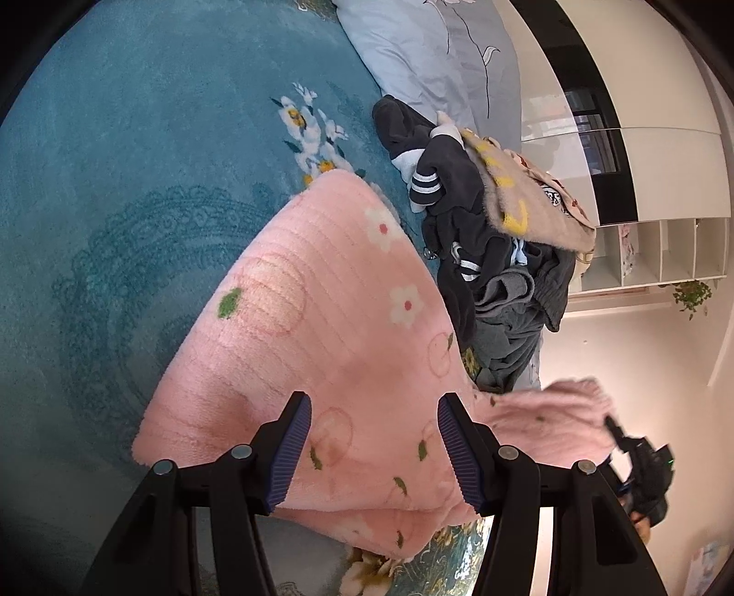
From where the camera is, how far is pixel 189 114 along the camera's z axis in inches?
4.93

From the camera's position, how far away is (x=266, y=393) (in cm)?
12.6

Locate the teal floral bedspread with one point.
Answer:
[138,161]

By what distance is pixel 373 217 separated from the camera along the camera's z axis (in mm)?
186

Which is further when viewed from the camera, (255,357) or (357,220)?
(357,220)

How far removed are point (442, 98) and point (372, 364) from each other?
0.51 meters

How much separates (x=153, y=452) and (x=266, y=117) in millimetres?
251

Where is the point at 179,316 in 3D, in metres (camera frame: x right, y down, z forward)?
(-0.105, -0.003, 0.128)

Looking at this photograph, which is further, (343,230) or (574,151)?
(574,151)

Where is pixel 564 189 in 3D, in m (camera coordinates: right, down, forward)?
(0.348, -0.239, 0.377)

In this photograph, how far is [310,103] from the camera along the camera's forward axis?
22.4 cm

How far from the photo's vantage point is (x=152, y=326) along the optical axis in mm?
115

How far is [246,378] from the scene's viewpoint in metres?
0.12

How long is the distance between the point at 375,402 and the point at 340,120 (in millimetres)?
296

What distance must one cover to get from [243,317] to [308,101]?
24.8cm

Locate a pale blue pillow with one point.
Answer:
(436,60)

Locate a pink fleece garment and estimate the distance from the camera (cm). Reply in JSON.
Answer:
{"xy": [321, 349], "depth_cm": 15.5}

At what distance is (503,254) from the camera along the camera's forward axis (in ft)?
1.12

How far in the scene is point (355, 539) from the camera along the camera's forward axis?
0.17 metres

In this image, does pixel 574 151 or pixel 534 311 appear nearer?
pixel 534 311
